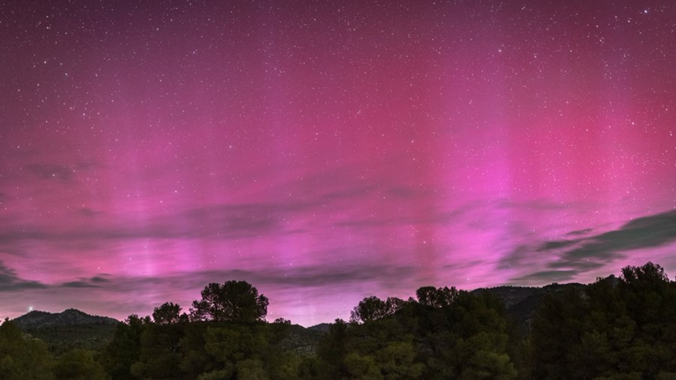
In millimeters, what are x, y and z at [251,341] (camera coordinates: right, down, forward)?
(-9504, 16758, 62875)

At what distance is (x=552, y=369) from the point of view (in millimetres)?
59375

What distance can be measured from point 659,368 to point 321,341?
34.9m

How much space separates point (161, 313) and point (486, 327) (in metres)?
41.1

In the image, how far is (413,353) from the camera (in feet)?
193

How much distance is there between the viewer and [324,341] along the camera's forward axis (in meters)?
67.3

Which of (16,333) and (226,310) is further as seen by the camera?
(226,310)

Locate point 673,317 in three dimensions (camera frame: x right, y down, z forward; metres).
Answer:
(32.27, 12.26, 54.78)

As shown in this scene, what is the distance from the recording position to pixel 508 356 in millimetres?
59500

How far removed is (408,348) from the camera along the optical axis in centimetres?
5819

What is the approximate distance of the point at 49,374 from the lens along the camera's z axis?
192 ft

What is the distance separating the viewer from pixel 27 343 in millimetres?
60500

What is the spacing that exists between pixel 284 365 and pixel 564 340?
104 feet

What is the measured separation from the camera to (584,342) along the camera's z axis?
5584 cm

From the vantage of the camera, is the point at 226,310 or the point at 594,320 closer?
the point at 594,320

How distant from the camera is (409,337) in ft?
201

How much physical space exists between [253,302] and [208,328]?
27.5ft

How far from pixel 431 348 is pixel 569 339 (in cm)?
1466

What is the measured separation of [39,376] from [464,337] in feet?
147

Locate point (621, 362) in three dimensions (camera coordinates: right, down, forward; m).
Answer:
(26.98, 16.43, 54.25)
